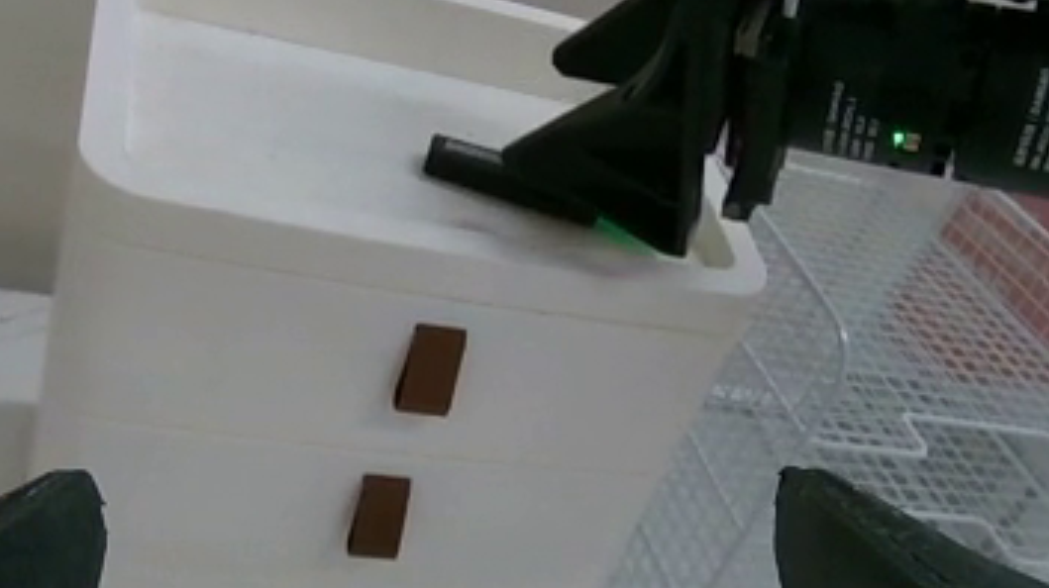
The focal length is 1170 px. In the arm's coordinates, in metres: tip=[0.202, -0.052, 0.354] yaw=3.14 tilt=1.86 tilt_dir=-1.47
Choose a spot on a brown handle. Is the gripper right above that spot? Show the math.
Brown handle: at (429, 372)
Going straight down, the gripper lands: below the picture
Gap right in the picture ≈ 0.033 m
Gap up in the picture ≈ 0.243 m
Picture right, in the arm's axes = (cos(yaw), sin(yaw)) = (cos(3.14), sin(3.14)) = (-1.000, 0.002)
Picture up, in the arm's axes = (-sin(yaw), cos(yaw)) = (-0.002, -1.000)
Move = gap right × picture right + gap up × picture up = 0.033 × (-1.000, 0.002) + 0.243 × (-0.002, -1.000) = (-0.033, -0.243) m
Goal = tip + move = (0.202, -0.052) + (-0.033, -0.243) = (0.169, -0.295) m
Length of the move = √((-0.033)² + (-0.243)²) = 0.245 m
Lined up (within 0.02 m)? 0.245 ≥ 0.02, so no
